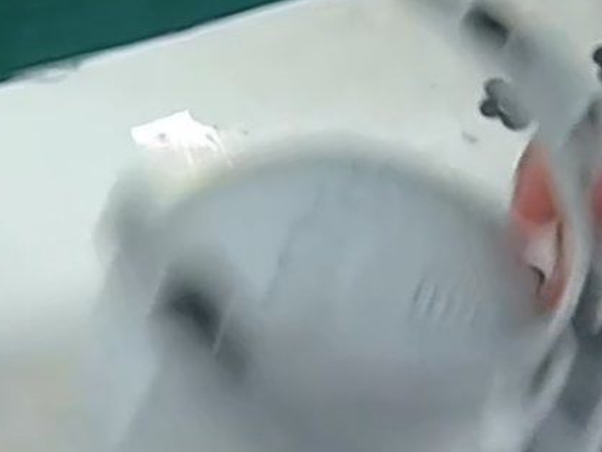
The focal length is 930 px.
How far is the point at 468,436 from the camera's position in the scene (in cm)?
15.5

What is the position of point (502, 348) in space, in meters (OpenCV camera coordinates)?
(0.038, 0.023, 0.170)

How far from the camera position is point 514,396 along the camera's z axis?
0.527 ft

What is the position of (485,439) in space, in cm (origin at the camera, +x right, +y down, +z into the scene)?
(3.2, 3.6, 15.4)

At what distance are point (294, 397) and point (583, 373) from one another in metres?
0.055

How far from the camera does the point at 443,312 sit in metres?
0.178

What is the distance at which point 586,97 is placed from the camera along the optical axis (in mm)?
198

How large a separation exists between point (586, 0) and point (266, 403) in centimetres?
31.3

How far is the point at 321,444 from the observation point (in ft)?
0.476

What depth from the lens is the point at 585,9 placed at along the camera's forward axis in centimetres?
39.6

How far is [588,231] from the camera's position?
178 mm

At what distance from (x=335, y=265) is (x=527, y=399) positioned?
0.153ft

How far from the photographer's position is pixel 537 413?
158mm

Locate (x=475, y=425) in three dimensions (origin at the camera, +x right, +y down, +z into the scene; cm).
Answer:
(3.0, 3.4, 15.7)

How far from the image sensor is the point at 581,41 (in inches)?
15.26
